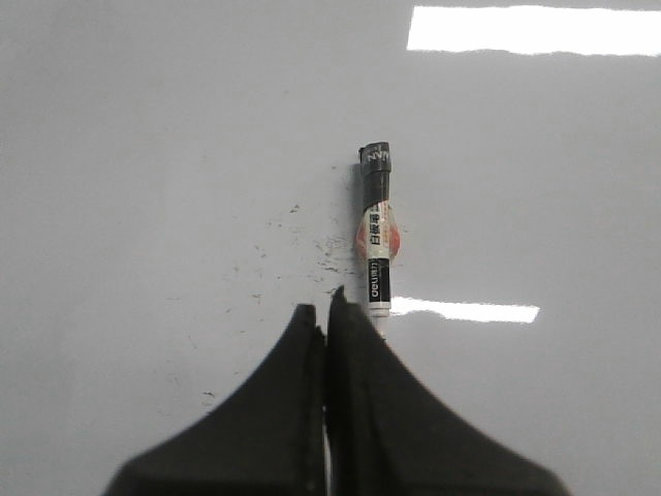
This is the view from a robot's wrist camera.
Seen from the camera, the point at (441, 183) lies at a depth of 14.4 in.
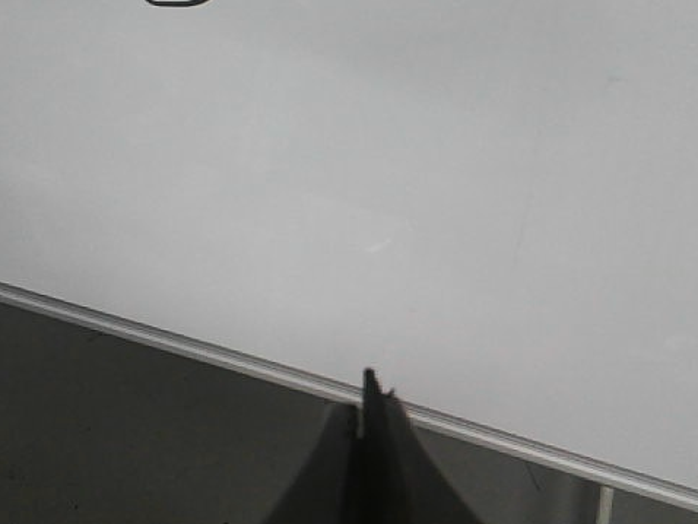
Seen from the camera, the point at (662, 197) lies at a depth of 14.5 in.
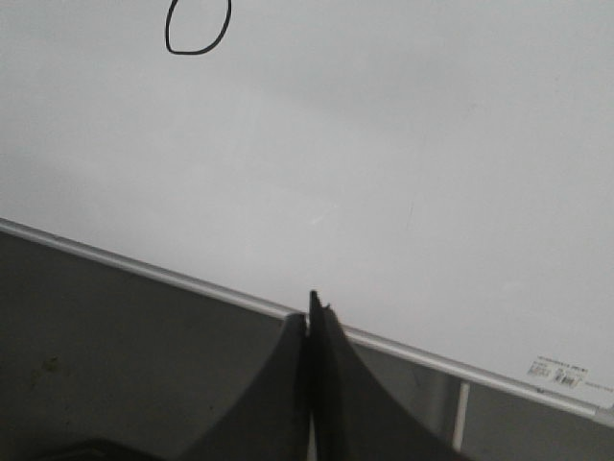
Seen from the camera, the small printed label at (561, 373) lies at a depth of 17.8 in.
